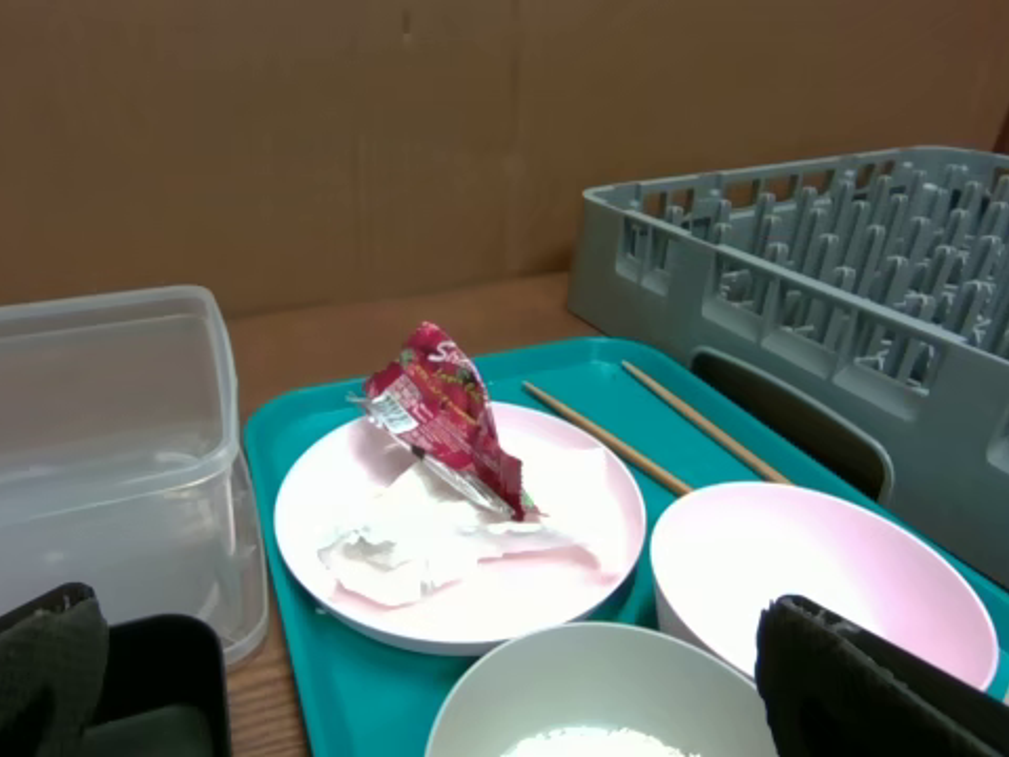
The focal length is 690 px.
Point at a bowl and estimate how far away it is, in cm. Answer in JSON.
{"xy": [757, 543], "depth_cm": 31.0}
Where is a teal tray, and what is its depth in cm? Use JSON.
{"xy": [375, 686], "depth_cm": 28.1}
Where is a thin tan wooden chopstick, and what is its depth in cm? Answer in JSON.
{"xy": [659, 390], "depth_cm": 47.9}
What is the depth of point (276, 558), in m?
0.328
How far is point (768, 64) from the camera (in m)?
0.681
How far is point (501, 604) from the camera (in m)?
0.305
